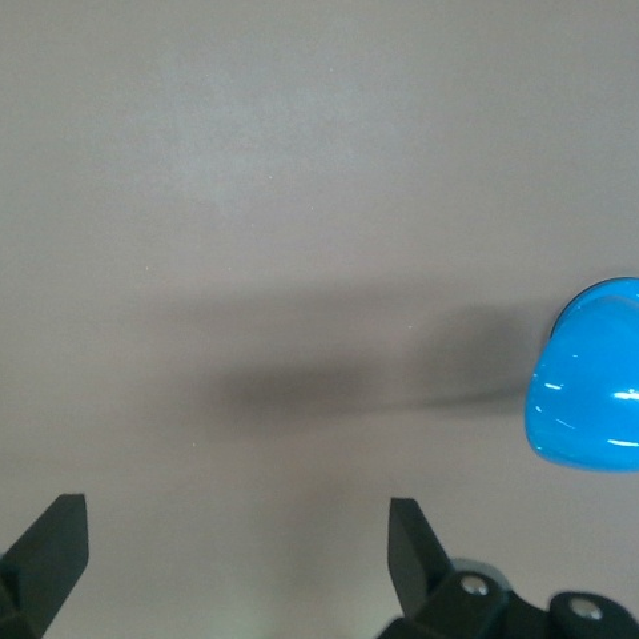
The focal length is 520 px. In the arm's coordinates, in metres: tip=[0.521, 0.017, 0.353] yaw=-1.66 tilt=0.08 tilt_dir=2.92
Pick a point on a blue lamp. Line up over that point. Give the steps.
Blue lamp: pixel (613, 402)
Where the gripper would land: (266, 312)
Error right in the picture ≈ 0.204 m
Error up in the picture ≈ -0.015 m
Picture right, in the arm's axes = (cos(yaw), sin(yaw)) = (cos(-1.66), sin(-1.66)) = (-0.089, -0.996)
Picture up, in the arm's axes = (-sin(yaw), cos(yaw)) = (0.996, -0.089)
Move = error right × picture right + error up × picture up = 0.204 × (-0.089, -0.996) + (-0.015) × (0.996, -0.089) = (-0.033, -0.202) m
Target = tip + move = (0.521, 0.017) + (-0.033, -0.202) = (0.488, -0.185) m
Distance to move = √((-0.033)² + (-0.202)²) = 0.205 m
Lined up before moving (within 0.02 m)? 0.205 ≥ 0.02, so no
